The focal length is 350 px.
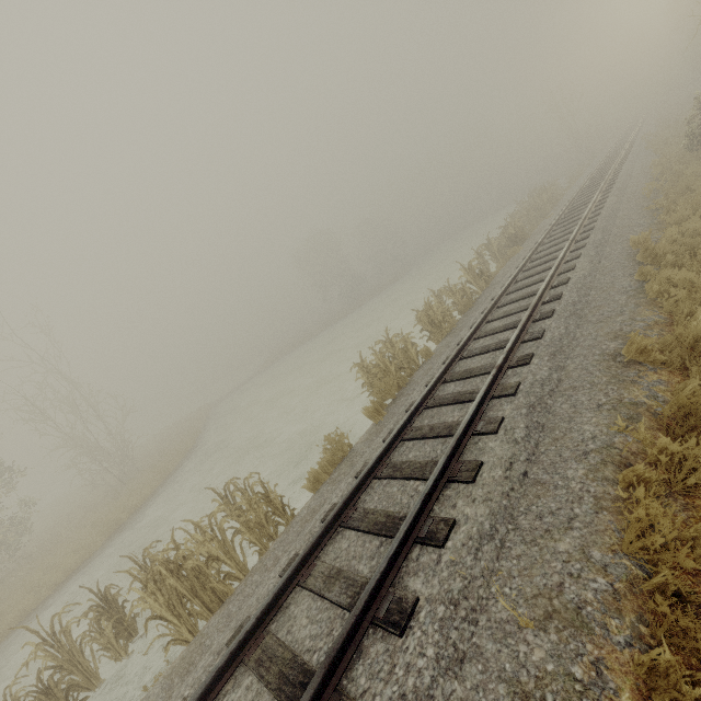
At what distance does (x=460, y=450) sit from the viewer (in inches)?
210

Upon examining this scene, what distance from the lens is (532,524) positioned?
3.84 m

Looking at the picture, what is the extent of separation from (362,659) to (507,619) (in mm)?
1457

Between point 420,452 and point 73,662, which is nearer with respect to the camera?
point 420,452

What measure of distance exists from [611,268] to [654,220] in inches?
149

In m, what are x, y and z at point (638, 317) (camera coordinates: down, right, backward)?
(-0.61, 5.28, -6.44)

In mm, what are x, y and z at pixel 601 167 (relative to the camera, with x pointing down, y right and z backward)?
(-13405, 18367, -25609)

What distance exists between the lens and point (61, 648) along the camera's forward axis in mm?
6582

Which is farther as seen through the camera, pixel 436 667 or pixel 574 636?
pixel 436 667

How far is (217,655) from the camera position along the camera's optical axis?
4.58 m

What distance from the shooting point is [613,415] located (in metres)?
4.64

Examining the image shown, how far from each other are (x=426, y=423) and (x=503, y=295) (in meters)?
6.32

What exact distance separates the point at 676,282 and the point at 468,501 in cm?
590

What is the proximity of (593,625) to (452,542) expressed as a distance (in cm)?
143

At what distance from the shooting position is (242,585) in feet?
19.4

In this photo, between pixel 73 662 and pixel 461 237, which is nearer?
pixel 73 662

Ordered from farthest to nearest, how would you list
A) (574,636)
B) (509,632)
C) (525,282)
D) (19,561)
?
(19,561), (525,282), (509,632), (574,636)

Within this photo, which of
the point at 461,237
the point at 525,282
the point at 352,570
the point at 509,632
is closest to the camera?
the point at 509,632

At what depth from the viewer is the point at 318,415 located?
1480cm
